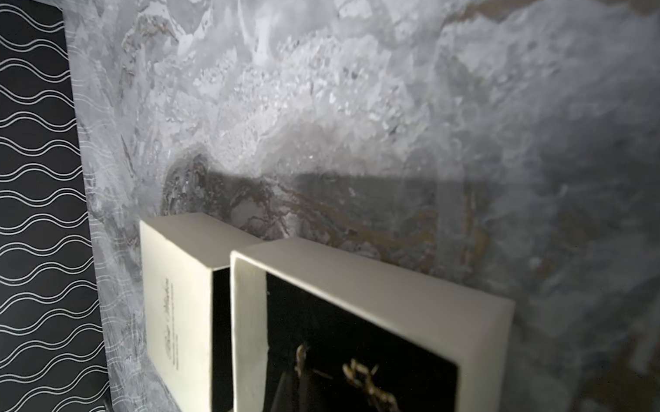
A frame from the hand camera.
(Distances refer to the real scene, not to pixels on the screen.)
distance point (21, 370) and point (440, 218)
Round it. Answer: about 72 cm
Guess how far point (31, 337) is from the lens. Round it. Answer: about 45 cm
Does point (440, 218) lie beyond 4 cm of the camera? Reply YES or NO. Answer: YES
